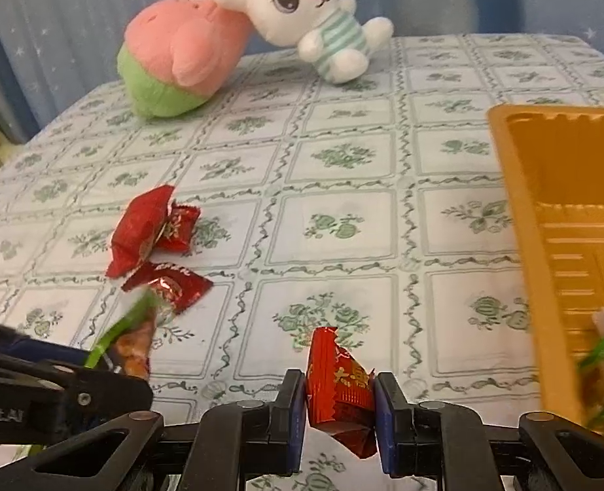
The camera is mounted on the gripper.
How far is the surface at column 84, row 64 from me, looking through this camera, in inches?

41.5

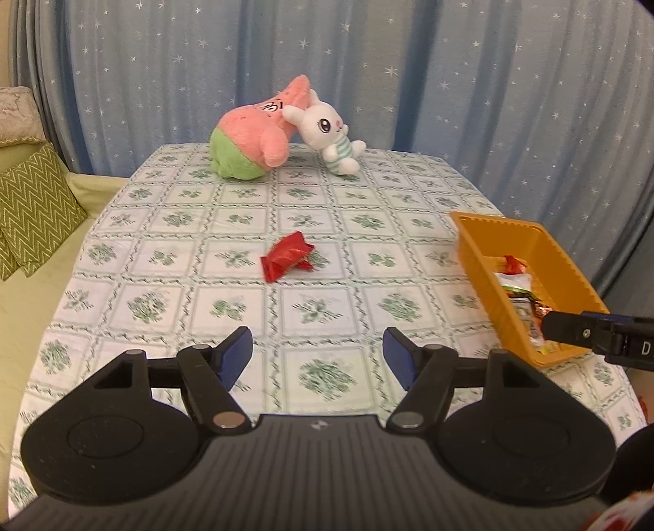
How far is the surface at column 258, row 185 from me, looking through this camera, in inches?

21.7

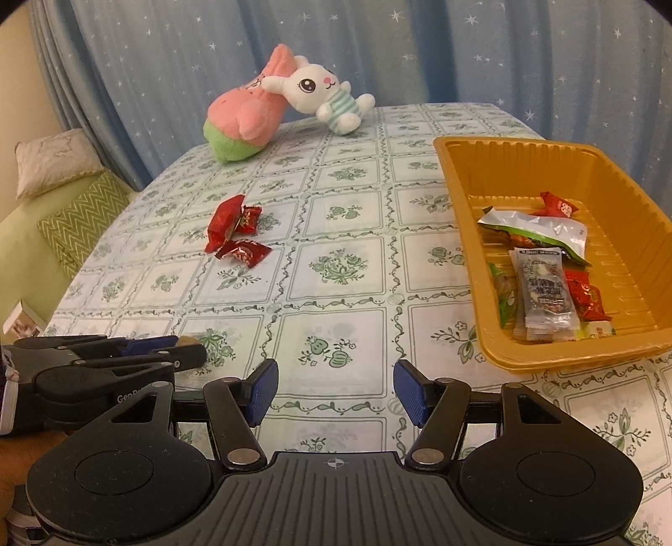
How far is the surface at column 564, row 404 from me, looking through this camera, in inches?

5.9

